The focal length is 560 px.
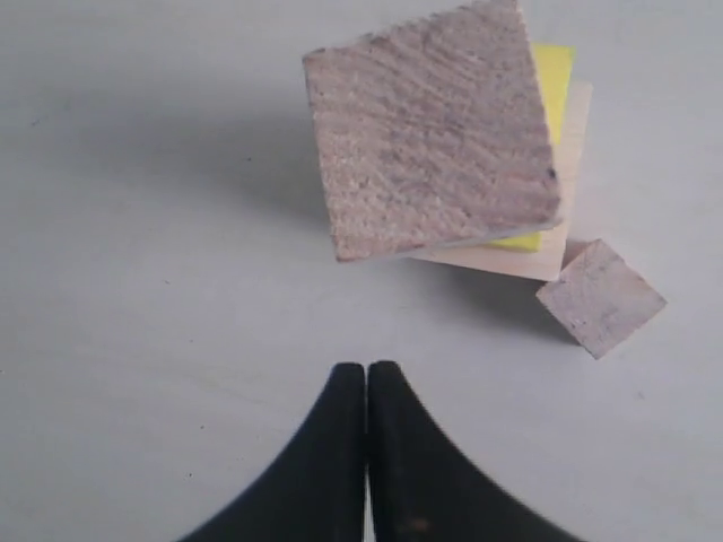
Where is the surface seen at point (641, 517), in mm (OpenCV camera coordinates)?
(139, 133, 278)

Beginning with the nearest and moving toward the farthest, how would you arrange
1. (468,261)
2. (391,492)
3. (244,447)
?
(391,492) < (468,261) < (244,447)

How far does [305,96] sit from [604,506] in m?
0.276

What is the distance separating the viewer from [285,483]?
7.3 cm

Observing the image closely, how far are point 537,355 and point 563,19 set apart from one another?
0.177m

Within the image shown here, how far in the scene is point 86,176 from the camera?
1.243 feet

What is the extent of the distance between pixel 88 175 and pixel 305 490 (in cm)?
36.3

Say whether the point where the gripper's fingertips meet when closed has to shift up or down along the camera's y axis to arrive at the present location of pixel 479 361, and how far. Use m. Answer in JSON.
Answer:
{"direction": "down", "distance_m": 0.027}

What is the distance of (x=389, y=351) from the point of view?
317mm

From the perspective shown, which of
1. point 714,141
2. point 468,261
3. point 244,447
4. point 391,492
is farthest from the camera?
point 244,447

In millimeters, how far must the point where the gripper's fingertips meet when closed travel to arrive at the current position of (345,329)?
205

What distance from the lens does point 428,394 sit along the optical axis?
0.310m

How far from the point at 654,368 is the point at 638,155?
107 mm

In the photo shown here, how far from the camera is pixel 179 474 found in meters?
0.352

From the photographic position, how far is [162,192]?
1.188 ft

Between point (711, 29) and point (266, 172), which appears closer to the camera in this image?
point (711, 29)

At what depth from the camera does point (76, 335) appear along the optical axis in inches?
14.84

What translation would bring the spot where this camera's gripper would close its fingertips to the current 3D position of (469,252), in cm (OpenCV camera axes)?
(4.3, -3.2, 10.8)

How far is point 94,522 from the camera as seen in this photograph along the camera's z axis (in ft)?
1.210

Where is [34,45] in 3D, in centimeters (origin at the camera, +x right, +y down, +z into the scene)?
(-22.9, -14.3, 39.5)

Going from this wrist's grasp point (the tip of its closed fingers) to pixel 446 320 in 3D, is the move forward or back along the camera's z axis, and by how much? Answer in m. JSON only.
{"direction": "forward", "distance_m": 0.188}

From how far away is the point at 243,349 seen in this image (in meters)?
0.343

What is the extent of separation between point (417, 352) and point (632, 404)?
0.361 ft

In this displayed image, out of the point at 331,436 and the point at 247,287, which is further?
the point at 247,287

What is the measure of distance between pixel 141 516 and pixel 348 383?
0.324 m

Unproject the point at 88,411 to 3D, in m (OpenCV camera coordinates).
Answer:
(-0.179, 0.108, 0.372)

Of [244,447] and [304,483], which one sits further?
[244,447]
